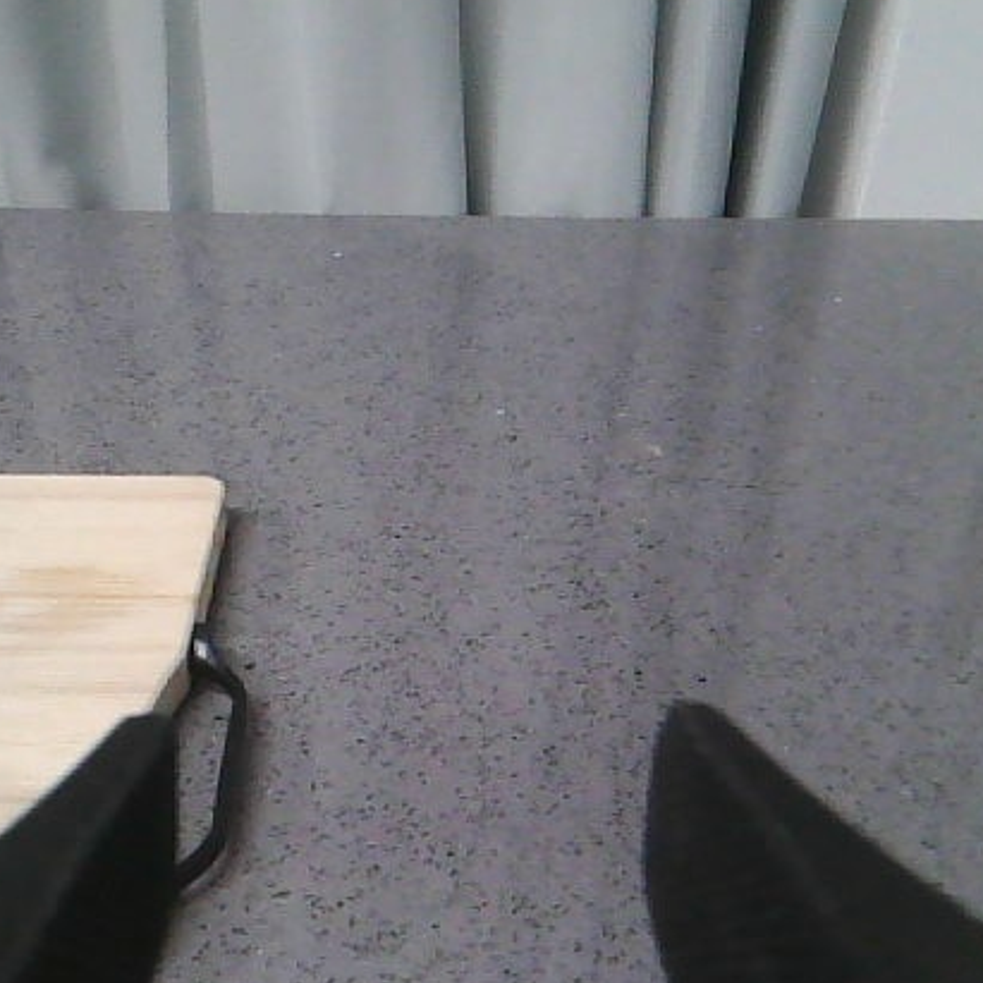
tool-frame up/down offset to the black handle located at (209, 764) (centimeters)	down by 13.3
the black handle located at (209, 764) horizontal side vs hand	left
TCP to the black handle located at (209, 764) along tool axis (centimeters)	19.8
